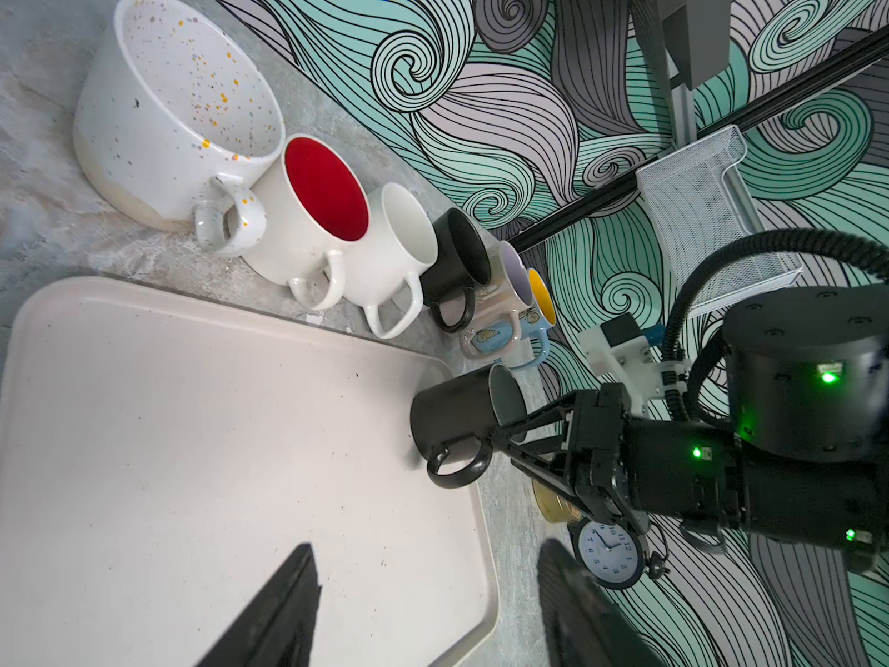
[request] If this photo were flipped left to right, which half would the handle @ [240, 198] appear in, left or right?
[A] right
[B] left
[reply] [A]
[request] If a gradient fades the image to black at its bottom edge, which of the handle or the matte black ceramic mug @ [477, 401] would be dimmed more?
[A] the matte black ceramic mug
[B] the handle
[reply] [A]
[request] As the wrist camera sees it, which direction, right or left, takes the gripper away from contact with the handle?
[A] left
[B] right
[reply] [B]
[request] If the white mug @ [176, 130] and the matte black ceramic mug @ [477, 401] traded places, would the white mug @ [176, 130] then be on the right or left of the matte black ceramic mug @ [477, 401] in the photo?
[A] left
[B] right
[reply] [B]
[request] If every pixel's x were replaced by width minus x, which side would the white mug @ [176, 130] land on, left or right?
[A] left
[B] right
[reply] [B]
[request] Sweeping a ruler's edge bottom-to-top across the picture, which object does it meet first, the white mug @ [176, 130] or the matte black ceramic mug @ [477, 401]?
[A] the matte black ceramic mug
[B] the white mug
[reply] [A]
